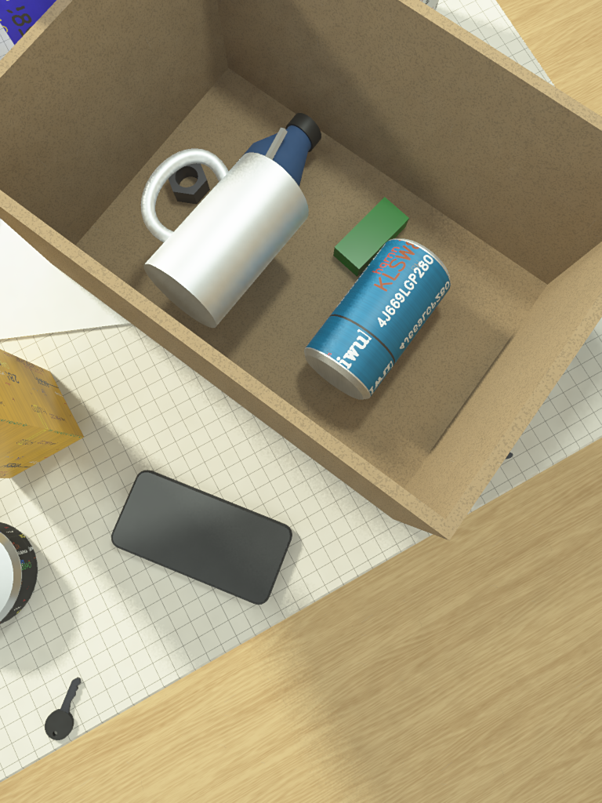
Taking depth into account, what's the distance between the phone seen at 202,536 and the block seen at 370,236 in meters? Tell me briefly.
Somewhere around 0.295 m.
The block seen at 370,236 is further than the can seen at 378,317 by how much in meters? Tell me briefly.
by 0.062 m
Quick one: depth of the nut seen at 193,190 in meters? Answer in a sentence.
The depth is 0.472 m.
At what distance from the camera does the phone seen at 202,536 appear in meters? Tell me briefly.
Somewhere near 0.441 m.
